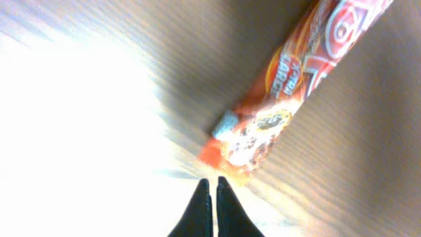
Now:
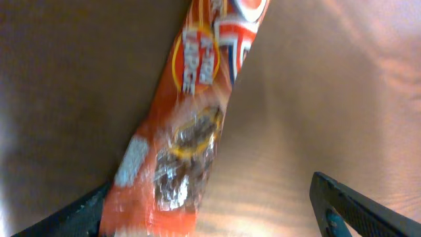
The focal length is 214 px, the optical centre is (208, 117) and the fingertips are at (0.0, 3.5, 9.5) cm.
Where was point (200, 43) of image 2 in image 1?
[291, 66]
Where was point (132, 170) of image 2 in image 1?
[224, 131]
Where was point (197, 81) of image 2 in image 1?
[282, 91]
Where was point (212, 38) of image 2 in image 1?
[301, 65]
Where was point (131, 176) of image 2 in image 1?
[223, 134]
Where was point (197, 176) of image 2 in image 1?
[260, 150]
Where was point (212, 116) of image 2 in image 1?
[284, 116]
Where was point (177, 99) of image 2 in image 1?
[265, 98]
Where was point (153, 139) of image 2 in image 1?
[242, 117]
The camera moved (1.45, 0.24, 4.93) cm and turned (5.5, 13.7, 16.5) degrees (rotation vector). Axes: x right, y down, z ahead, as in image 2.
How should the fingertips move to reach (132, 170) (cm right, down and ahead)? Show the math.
In image 1: (224, 131)
Lens distortion: small
Corrected for the turn = (224, 131) rotated by (-5.5, -13.7, -16.5) degrees = (179, 154)
Shift in x = 179 − 132 = 47 px
Pixels from centre = 179 − 208 = -29 px
Depth = (focal length × move right − pixels from centre × move ahead) / shift = (214 × 1.45 − (-29) × 4.93) / 47 = (310.3 − (-142.97)) / 47 = 453.27 / 47 = 9.6 cm
Right of the camera = (x − centre x) × depth / focal length = (132 − 208) × 9.6 / 214 = -3.4 cm
Down from the camera = (y − centre y) × depth / focal length = (170 − 117) × 9.6 / 214 = 2.4 cm
From the fingertips = (right, down, depth) − fingertips = (-3.4, 2.4, 9.6) − (0.0, 3.5, 9.5) = (-3.4, -1.1, 0.1) cm
Between the fingers? maybe
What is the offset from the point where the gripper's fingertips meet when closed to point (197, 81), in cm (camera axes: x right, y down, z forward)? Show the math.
In image 1: (282, 91)
Lens distortion: small
Corrected for the turn = (282, 91) rotated by (-5.5, -13.7, -16.5) degrees = (221, 101)
Shift in x = 221 − 197 = 24 px
Pixels from centre = 221 − 208 = 13 px
Depth = (focal length × move right − pixels from centre × move ahead) / shift = (214 × 1.45 − 13 × 4.93) / 24 = (310.3 − 64.09) / 24 = 246.21 / 24 = 10.3 cm
Right of the camera = (x − centre x) × depth / focal length = (197 − 208) × 10.3 / 214 = -0.5 cm
Down from the camera = (y − centre y) × depth / focal length = (81 − 117) × 10.3 / 214 = -1.7 cm
From the fingertips = (right, down, depth) − fingertips = (-0.5, -1.7, 10.3) − (0.0, 3.5, 9.5) = (-0.5, -5.2, 0.8) cm
Between the fingers? no
